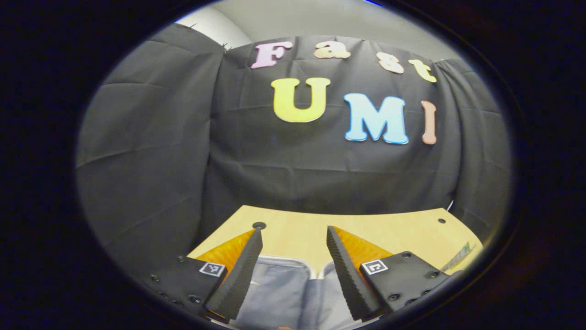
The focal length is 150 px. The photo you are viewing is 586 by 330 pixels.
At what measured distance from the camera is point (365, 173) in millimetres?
811

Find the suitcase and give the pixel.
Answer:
(284,288)

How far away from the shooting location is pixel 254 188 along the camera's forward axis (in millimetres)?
961

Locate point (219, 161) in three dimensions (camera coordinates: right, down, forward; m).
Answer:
(-0.559, -0.048, 1.000)

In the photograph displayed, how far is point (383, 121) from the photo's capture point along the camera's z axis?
2.451 feet

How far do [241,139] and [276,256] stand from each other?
870mm

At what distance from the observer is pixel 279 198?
92.5 centimetres

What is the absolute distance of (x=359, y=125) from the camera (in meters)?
0.790

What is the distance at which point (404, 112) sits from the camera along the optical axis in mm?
695

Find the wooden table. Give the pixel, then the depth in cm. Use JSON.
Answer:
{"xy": [388, 231], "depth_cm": 44.5}

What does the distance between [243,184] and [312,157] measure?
52.3cm

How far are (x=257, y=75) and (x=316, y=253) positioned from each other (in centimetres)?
125.3

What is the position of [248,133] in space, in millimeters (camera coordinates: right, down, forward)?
(-305, -255, 931)

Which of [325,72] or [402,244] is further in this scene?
[325,72]

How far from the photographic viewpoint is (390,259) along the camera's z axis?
57 millimetres

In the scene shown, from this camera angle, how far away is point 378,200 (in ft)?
2.648

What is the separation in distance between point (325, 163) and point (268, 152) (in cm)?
37.0

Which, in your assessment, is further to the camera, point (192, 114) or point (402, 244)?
point (192, 114)

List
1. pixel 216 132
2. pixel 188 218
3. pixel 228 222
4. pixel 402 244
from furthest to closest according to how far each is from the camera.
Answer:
pixel 216 132 → pixel 188 218 → pixel 228 222 → pixel 402 244
